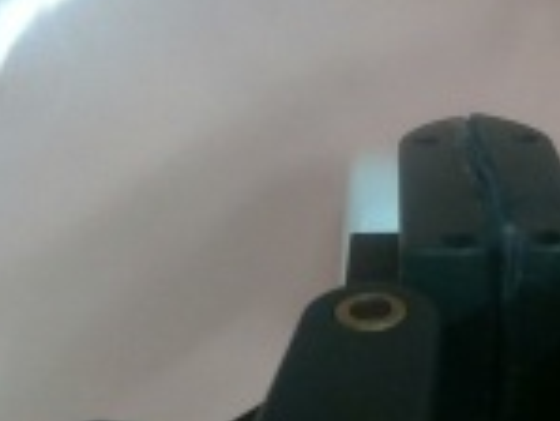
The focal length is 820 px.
is the camera less than 20 centimetres away from the surface at (340, 280)
A. No
B. Yes
Answer: B
what is distance of the surface at (404, 43) to the camera
A. 21.9 centimetres
B. 6.9 centimetres
C. 10.2 centimetres
D. 14.9 centimetres
Answer: D
The surface at (110, 114) — depth?
A. 15.2 centimetres
B. 7.5 centimetres
Answer: A
Let me know the depth of the surface at (140, 366).
A. 15.1 centimetres
B. 68.7 centimetres
C. 7.1 centimetres
D. 32.2 centimetres
Answer: A
Does the surface at (497, 325) or the surface at (422, 65) sit farther from the camera?
A. the surface at (422, 65)
B. the surface at (497, 325)
Answer: A
the depth at the surface at (494, 69)?
A. 23.6 centimetres
B. 9.3 centimetres
C. 14.8 centimetres
D. 5.9 centimetres
Answer: C
